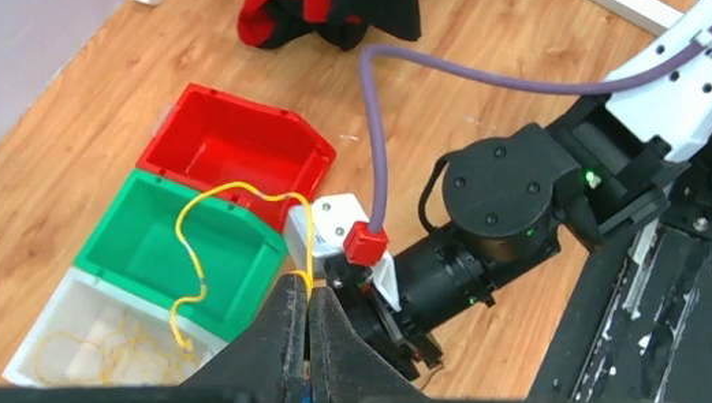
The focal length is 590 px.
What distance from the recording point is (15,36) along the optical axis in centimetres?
70.2

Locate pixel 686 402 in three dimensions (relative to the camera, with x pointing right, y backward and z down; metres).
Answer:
(0.299, -0.552, 0.183)

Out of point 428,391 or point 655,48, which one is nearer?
point 655,48

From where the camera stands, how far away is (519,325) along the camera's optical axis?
595 millimetres

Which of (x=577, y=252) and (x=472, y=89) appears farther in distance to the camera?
(x=472, y=89)

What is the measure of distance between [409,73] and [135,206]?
369 mm

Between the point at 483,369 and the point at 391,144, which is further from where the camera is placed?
the point at 391,144

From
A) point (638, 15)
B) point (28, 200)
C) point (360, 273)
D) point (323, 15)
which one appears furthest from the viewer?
point (638, 15)

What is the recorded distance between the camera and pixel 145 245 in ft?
2.151

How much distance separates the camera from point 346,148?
0.701 m

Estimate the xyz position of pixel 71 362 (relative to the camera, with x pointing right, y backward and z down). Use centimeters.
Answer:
(-30.0, -59.5, 17.0)

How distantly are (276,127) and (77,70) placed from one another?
33.9cm

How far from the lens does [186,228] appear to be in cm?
66.3

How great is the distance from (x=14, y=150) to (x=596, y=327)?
71.6cm

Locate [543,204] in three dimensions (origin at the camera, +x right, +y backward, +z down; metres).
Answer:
(0.096, -0.314, 0.002)

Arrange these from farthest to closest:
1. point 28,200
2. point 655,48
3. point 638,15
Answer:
point 638,15 > point 28,200 > point 655,48

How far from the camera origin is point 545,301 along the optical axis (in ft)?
1.985

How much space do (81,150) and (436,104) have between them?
447 mm

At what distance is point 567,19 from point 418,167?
284 millimetres

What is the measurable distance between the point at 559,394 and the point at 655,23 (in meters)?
0.460

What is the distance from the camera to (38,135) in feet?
2.422

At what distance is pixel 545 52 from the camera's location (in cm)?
74.7

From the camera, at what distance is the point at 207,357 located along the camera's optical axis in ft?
1.865
